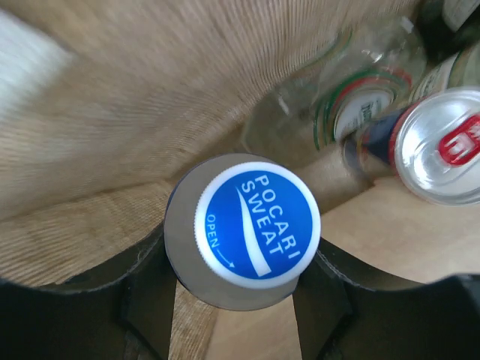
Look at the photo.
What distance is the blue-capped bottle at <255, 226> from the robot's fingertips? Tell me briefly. It's 8.3 cm.
